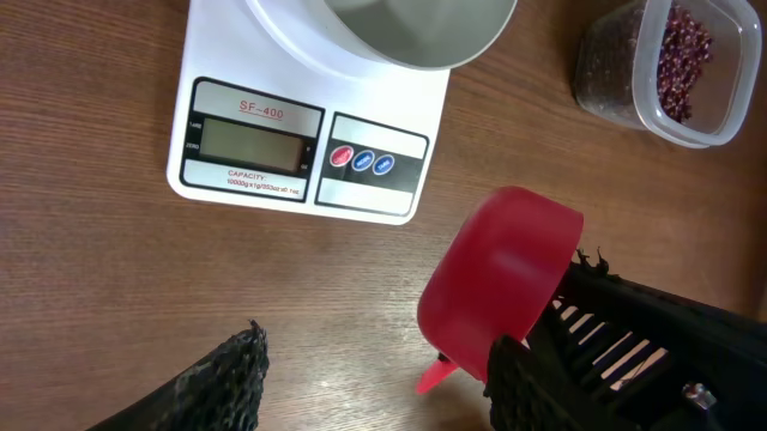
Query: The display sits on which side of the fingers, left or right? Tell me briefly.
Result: That's left.
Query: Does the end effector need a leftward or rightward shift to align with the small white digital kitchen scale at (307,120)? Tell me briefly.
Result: Looks like left.
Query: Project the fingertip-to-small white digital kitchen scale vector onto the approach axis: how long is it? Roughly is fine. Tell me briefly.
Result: I'd say 149 mm.
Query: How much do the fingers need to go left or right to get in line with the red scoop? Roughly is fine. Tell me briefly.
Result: My estimate is 35 mm to the right.
